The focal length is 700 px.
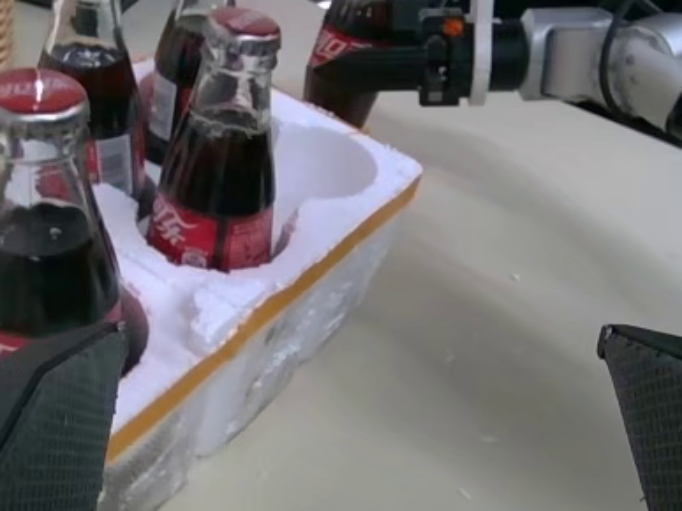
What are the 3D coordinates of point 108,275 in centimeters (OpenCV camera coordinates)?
(-7.5, 0.7, 21.9)

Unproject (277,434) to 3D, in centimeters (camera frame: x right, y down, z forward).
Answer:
(-3.1, 8.8, 33.9)

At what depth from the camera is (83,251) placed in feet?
0.672

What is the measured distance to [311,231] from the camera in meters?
0.313

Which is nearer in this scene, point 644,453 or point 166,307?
point 644,453

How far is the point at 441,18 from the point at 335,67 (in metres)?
0.073

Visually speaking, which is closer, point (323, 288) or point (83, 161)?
point (83, 161)

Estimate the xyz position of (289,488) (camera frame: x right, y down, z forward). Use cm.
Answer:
(-2.4, 10.8, 31.6)

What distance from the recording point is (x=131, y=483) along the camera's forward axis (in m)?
0.246

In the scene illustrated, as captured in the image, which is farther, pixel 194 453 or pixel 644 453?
pixel 194 453

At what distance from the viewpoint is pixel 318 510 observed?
0.310 m

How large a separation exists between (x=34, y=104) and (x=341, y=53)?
30.8 centimetres

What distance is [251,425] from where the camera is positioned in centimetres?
33.9

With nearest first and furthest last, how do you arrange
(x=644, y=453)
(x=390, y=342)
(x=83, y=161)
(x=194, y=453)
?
(x=644, y=453) < (x=83, y=161) < (x=194, y=453) < (x=390, y=342)

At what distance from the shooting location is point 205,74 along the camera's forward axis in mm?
252

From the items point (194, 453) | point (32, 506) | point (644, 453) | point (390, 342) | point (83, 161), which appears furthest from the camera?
point (390, 342)

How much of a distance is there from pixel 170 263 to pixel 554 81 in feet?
0.922

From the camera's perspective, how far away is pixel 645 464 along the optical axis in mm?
92

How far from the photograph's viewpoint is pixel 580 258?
0.520 metres

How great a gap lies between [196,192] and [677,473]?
211 mm

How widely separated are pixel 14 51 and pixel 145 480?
1.506 feet

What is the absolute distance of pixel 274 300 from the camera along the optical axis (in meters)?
0.283

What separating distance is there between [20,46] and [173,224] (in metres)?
0.420
